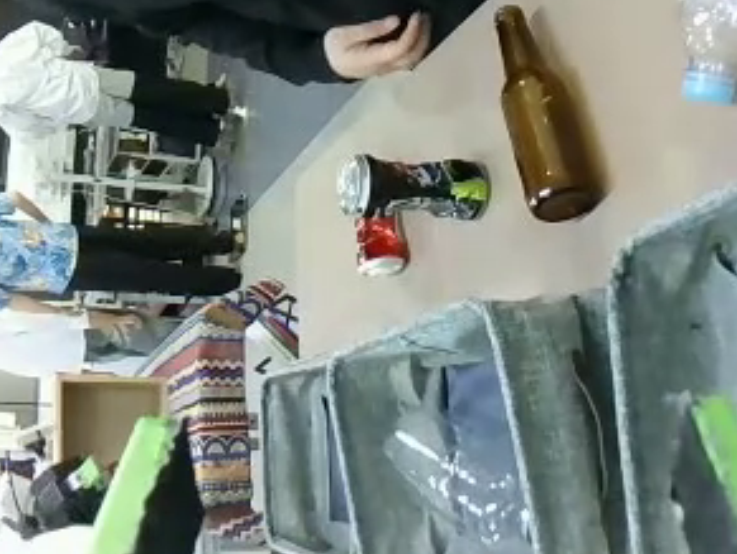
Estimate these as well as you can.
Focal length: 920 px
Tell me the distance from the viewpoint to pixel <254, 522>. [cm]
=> 236.4 cm
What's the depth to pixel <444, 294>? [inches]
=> 35.3 in
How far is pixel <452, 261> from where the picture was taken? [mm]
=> 883 mm
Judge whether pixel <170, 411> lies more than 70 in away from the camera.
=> yes
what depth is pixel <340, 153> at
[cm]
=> 115.8 cm
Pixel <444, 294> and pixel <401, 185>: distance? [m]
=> 0.137 m
